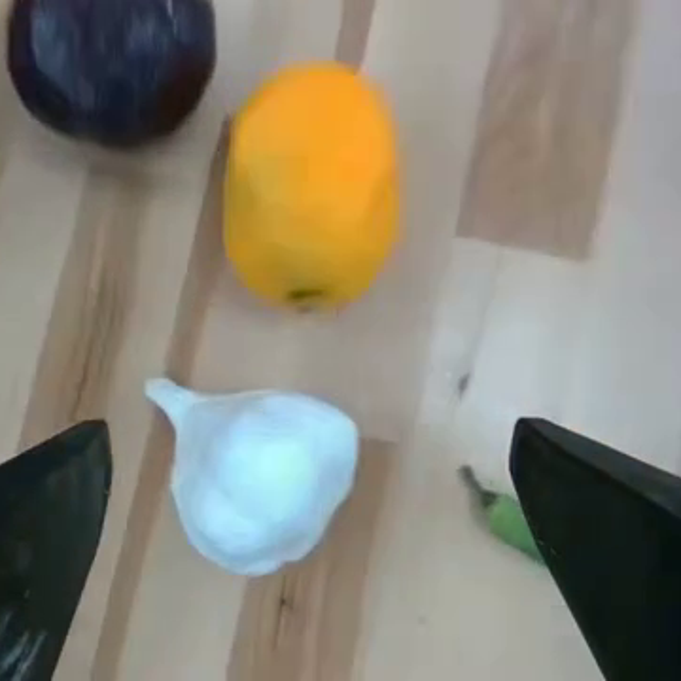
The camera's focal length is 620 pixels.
With a tolerance of 0.01 m, is the gripper pointed at the white garlic near (267, 441)? Answer in JSON. -> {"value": false}
Gripper frame: the orange-yellow fruit near (313, 167)'s up/down offset from the tool axis in meters? Answer in JSON. Use signs: + is down. -> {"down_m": -0.042}
In the approach direction, what's the distance between the fingertips and the orange-yellow fruit near (313, 167) in meters? Answer in JSON. -> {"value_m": 0.074}
